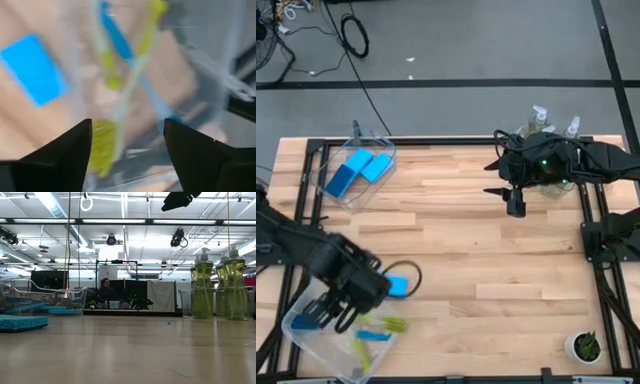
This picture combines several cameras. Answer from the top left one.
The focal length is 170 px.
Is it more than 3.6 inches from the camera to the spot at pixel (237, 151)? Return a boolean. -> False
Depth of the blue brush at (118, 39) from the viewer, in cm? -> 26 centimeters.
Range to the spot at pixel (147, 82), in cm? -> 35 centimeters.
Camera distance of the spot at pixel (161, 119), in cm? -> 39 centimeters.
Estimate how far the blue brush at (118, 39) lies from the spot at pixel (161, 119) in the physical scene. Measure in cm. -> 21 centimeters.
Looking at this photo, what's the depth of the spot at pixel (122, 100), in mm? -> 340 millimeters.
